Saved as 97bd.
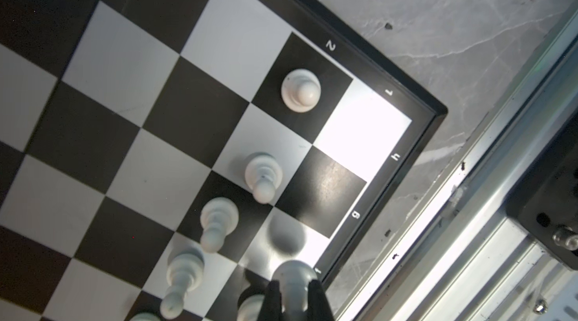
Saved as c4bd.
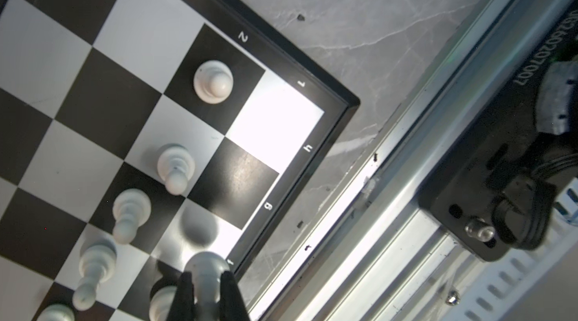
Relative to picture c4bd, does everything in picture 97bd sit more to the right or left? Right.
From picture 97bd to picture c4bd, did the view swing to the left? No.
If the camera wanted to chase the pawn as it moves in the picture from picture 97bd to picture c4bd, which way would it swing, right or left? Left.
